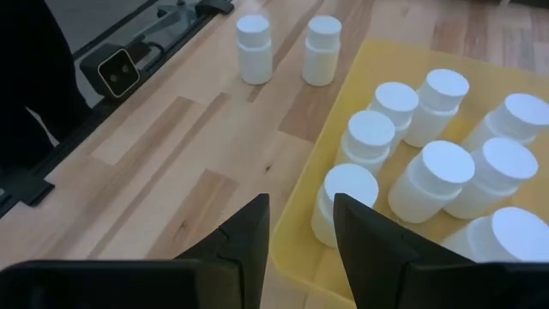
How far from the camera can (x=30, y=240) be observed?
0.778 feet

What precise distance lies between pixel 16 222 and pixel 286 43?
36.1cm

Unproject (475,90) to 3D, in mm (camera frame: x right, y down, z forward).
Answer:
(208, -68, 289)

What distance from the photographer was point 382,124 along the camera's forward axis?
0.214 m

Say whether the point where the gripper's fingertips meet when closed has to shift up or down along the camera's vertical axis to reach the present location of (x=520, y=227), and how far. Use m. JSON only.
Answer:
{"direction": "down", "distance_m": 0.024}

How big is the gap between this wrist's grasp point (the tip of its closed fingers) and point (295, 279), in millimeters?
74

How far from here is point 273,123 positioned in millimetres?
311

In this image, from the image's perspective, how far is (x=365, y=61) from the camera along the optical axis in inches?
11.11

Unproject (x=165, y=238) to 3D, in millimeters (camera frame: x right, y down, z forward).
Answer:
(-95, 70, 238)

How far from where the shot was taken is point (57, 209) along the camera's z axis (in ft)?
0.830

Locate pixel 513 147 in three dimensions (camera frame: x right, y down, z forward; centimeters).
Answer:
(17.2, -0.7, 20.0)

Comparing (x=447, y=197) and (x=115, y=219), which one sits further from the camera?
(x=115, y=219)

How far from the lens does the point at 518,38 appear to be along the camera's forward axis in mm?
398

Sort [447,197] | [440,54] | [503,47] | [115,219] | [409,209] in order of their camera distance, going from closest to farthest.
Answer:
[447,197]
[409,209]
[115,219]
[440,54]
[503,47]

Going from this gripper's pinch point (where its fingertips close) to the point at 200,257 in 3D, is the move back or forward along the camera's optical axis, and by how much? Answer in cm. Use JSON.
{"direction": "back", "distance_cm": 5.0}

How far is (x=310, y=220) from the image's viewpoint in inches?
9.56

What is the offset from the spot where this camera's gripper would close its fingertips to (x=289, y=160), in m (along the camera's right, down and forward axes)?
(0.003, -0.014, 0.173)

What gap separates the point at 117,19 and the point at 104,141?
6.879 feet

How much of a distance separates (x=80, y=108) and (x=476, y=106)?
44.4 centimetres

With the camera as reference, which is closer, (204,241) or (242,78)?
(204,241)

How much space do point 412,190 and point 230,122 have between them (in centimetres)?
19.5

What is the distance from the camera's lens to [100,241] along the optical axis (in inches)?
9.31

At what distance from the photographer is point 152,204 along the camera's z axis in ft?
0.839

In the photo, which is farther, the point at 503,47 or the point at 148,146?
the point at 503,47

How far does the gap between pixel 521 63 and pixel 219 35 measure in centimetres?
41.3

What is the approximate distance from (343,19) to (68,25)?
2.228 metres

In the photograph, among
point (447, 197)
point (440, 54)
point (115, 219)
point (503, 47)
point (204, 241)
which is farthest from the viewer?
point (503, 47)
